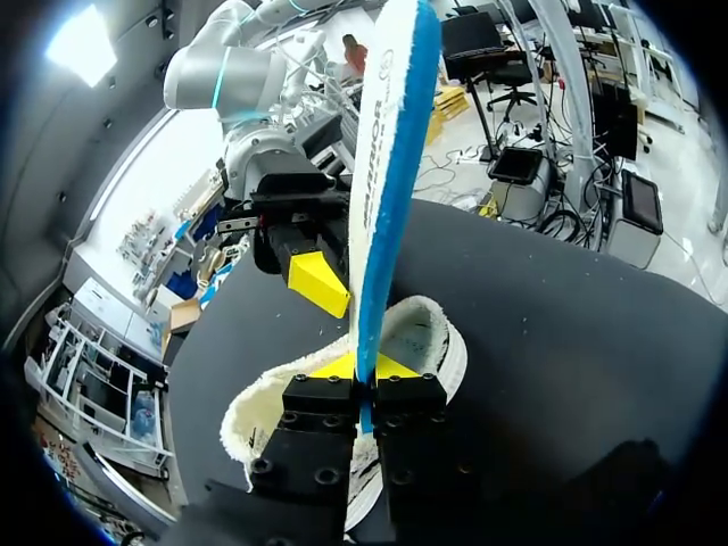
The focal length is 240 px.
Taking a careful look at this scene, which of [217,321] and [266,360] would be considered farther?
[217,321]

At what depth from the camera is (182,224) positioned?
3.237 metres

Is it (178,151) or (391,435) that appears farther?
(178,151)

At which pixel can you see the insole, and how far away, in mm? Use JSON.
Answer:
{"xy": [393, 171], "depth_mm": 54}

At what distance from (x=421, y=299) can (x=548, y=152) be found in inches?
43.09

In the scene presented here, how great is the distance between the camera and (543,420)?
10.8cm

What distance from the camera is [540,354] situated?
13.7 cm

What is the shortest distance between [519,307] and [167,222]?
4819mm

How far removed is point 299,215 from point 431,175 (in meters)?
1.710

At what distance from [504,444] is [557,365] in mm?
69

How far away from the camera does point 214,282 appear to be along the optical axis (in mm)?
1017

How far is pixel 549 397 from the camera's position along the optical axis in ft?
0.375

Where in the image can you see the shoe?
[446, 342]

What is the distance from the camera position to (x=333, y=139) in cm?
120.2

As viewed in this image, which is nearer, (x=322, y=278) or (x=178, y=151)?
(x=322, y=278)

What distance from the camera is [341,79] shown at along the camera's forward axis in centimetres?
127.9

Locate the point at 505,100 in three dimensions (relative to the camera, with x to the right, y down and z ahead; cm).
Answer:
(147.6, -176.4, 177.6)

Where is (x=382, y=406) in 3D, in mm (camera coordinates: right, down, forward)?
(6, 49, 74)

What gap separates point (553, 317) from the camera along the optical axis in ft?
0.477
